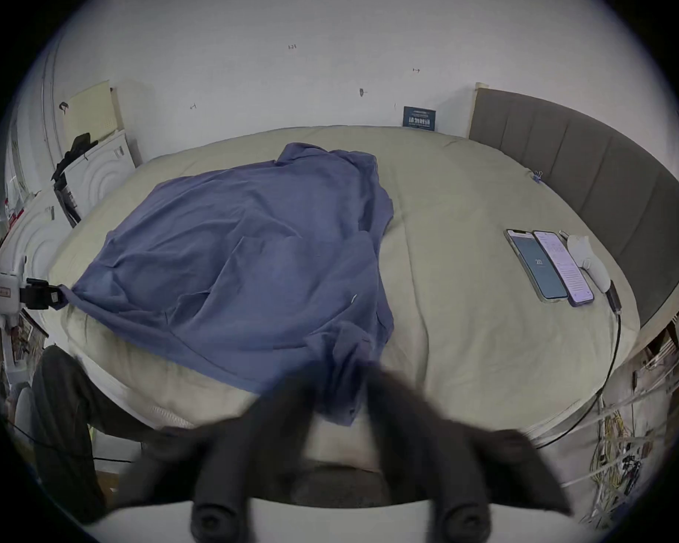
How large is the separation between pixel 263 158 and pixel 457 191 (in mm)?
493

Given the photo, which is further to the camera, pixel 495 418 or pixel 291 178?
pixel 291 178

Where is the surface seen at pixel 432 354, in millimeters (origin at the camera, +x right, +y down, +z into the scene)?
(82, 73, 164)

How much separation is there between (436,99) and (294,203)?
1074mm

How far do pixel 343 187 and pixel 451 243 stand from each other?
19.8 centimetres

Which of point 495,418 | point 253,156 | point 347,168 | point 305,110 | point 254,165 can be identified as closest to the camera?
point 495,418

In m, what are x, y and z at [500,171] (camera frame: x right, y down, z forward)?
(0.444, -0.279, 0.428)

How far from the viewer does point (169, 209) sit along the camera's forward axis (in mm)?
344

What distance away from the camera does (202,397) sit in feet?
0.479

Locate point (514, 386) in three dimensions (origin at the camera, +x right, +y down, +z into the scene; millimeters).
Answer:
(163, 108, 132)

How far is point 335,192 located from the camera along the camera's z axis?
33.0 cm

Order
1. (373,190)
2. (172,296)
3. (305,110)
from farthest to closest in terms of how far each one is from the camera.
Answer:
(305,110) > (373,190) > (172,296)

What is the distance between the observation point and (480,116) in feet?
2.172

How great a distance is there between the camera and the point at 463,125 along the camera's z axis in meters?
0.842

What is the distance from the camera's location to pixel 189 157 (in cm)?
68.4

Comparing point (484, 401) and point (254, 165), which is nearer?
point (484, 401)

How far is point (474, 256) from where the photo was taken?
24.2 centimetres

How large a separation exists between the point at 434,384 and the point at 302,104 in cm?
120.8

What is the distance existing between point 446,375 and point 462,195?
339 millimetres

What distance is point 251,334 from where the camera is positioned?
15.3 cm

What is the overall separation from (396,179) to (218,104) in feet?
3.830

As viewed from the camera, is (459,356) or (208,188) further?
(208,188)

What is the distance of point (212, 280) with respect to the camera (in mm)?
217
